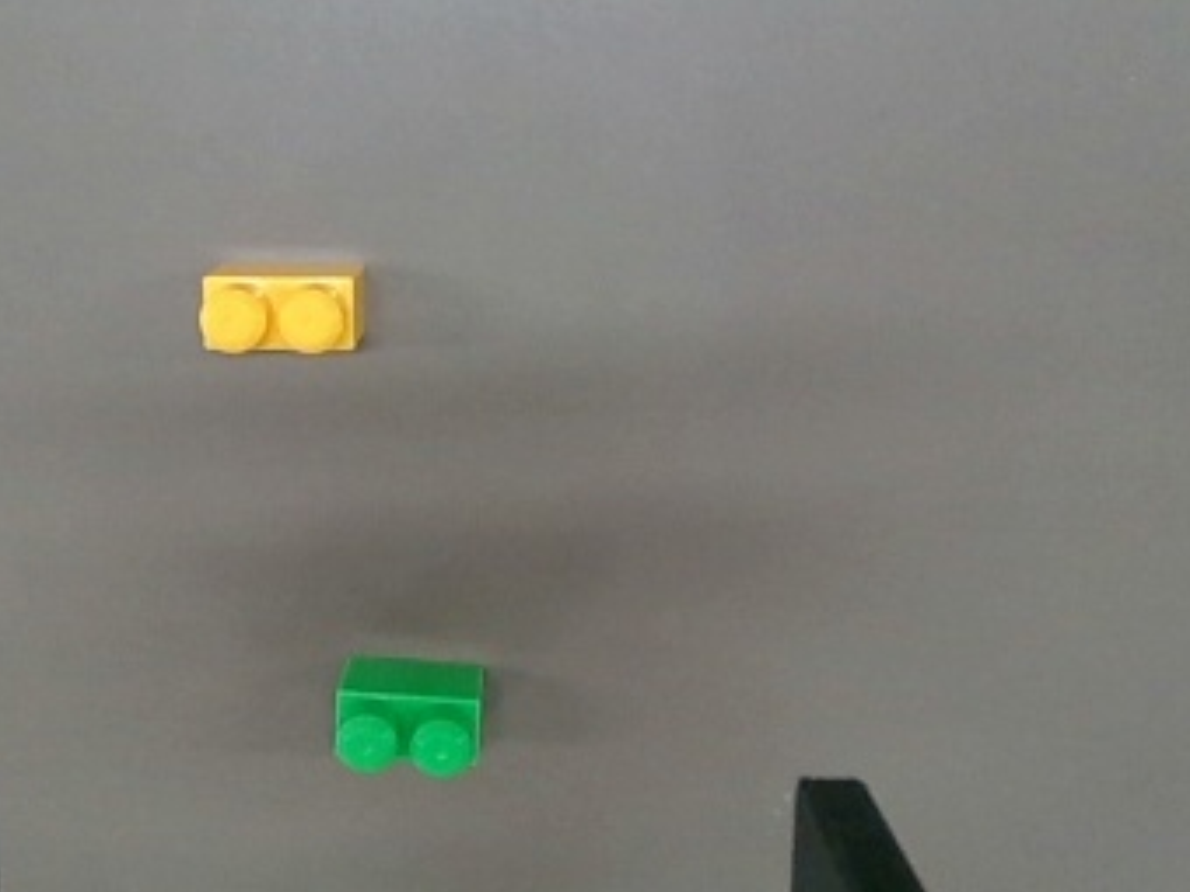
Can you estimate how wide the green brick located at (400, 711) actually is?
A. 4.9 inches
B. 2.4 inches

B.

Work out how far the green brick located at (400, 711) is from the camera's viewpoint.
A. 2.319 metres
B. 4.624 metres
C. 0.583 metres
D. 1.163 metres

C.

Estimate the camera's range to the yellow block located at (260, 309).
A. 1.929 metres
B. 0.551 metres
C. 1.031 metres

B.

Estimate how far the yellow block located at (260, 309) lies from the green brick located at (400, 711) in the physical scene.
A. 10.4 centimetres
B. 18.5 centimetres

B.

